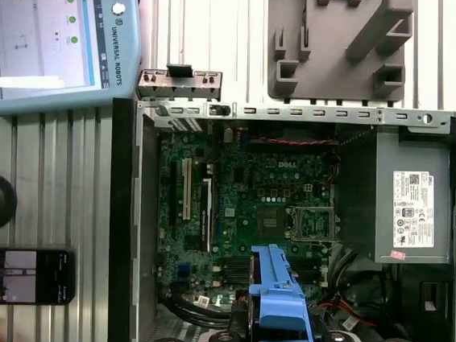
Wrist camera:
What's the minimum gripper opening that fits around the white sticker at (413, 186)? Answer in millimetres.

41

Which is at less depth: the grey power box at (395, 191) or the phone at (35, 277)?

grey power box

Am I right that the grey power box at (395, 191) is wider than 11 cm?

yes

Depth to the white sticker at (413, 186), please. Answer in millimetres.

323

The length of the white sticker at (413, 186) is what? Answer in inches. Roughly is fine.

3

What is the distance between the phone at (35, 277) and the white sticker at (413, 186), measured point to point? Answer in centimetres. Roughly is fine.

50

